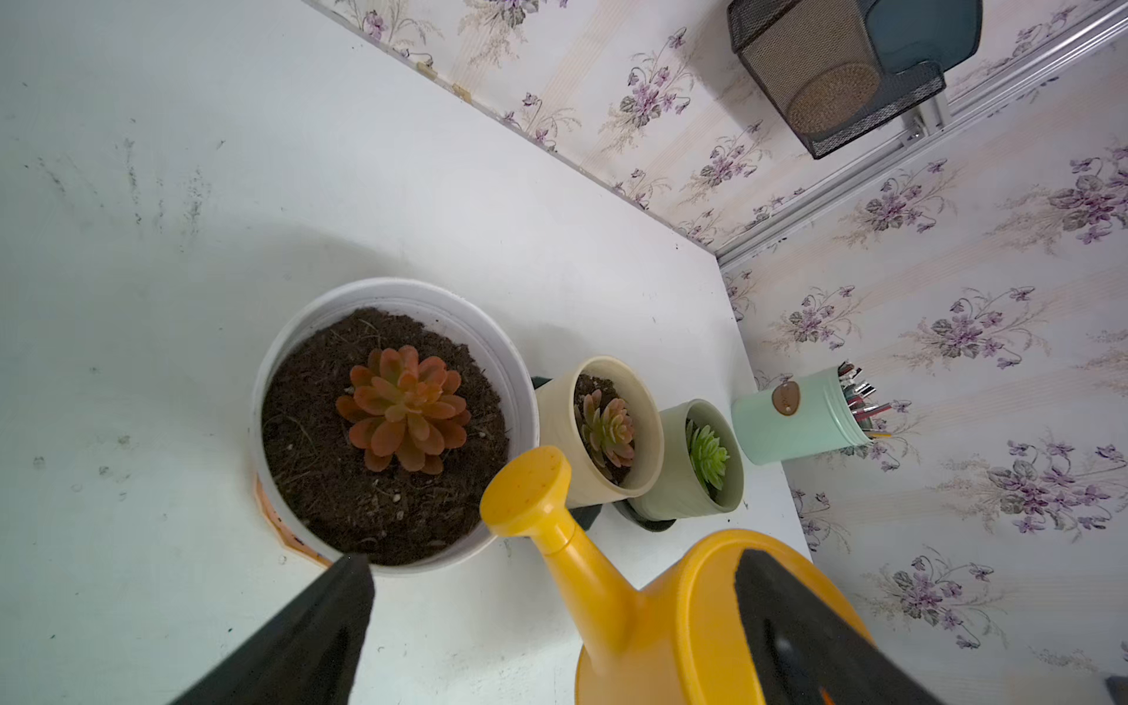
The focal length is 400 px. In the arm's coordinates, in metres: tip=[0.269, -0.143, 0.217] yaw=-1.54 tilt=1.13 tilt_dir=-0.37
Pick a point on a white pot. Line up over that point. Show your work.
White pot: pixel (417, 299)
Where the gripper would land: (413, 578)
Offset right in the picture ≈ -0.016 m
Offset up in the picture ≈ 0.128 m
Picture right, in the arm's axes = (cos(yaw), sin(yaw)) = (cos(-1.54), sin(-1.54)) = (0.031, -1.000)
Picture up, in the arm's axes = (-sin(yaw), cos(yaw)) = (1.000, 0.031)
Move = offset right × picture right + offset up × picture up = -0.016 × (0.031, -1.000) + 0.128 × (1.000, 0.031) = (0.128, 0.020) m
Goal = tip + move = (0.269, -0.143) + (0.128, 0.020) = (0.397, -0.123) m
Length of the move = √(0.128² + 0.020²) = 0.130 m
Lined up already (within 0.02 m)? 0.130 ≥ 0.02, so no
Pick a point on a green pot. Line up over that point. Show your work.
Green pot: pixel (675, 497)
Where the gripper would land: (413, 578)
Offset right in the picture ≈ 0.255 m
Offset up in the picture ≈ 0.063 m
Picture right, in the arm's axes = (cos(yaw), sin(yaw)) = (cos(-1.54), sin(-1.54)) = (0.031, -1.000)
Picture up, in the arm's axes = (-sin(yaw), cos(yaw)) = (1.000, 0.031)
Move = offset right × picture right + offset up × picture up = 0.255 × (0.031, -1.000) + 0.063 × (1.000, 0.031) = (0.071, -0.253) m
Goal = tip + move = (0.269, -0.143) + (0.071, -0.253) = (0.340, -0.396) m
Length of the move = √(0.071² + (-0.253)²) = 0.263 m
Lined up already (within 0.02 m)? 0.263 ≥ 0.02, so no
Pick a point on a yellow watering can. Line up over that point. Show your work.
Yellow watering can: pixel (671, 647)
Where the gripper would land: (413, 578)
Offset right in the picture ≈ 0.073 m
Offset up in the picture ≈ -0.021 m
Picture right, in the arm's axes = (cos(yaw), sin(yaw)) = (cos(-1.54), sin(-1.54)) = (0.031, -1.000)
Picture up, in the arm's axes = (-sin(yaw), cos(yaw)) = (1.000, 0.031)
Move = offset right × picture right + offset up × picture up = 0.073 × (0.031, -1.000) + (-0.021) × (1.000, 0.031) = (-0.019, -0.074) m
Goal = tip + move = (0.269, -0.143) + (-0.019, -0.074) = (0.250, -0.217) m
Length of the move = √((-0.019)² + (-0.074)²) = 0.076 m
Lined up already (within 0.02 m)? 0.076 ≥ 0.02, so no
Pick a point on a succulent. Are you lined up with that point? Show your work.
Succulent: pixel (405, 412)
Where the gripper would land: (413, 578)
Offset right in the picture ≈ -0.013 m
Offset up in the picture ≈ 0.064 m
Picture right, in the arm's axes = (cos(yaw), sin(yaw)) = (cos(-1.54), sin(-1.54)) = (0.031, -1.000)
Picture up, in the arm's axes = (-sin(yaw), cos(yaw)) = (1.000, 0.031)
Move = offset right × picture right + offset up × picture up = -0.013 × (0.031, -1.000) + 0.064 × (1.000, 0.031) = (0.064, 0.015) m
Goal = tip + move = (0.269, -0.143) + (0.064, 0.015) = (0.333, -0.128) m
Length of the move = √(0.064² + 0.015²) = 0.066 m
Lined up (within 0.02 m)? 0.066 ≥ 0.02, so no
